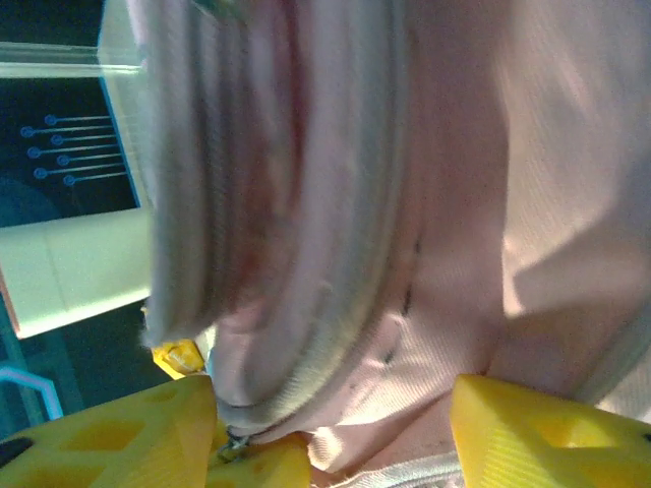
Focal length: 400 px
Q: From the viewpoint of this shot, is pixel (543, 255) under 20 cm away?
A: yes
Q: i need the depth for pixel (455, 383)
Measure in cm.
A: Its depth is about 9.0 cm.
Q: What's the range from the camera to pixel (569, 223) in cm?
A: Estimated at 7.5 cm.
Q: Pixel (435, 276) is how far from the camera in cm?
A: About 8.7 cm.
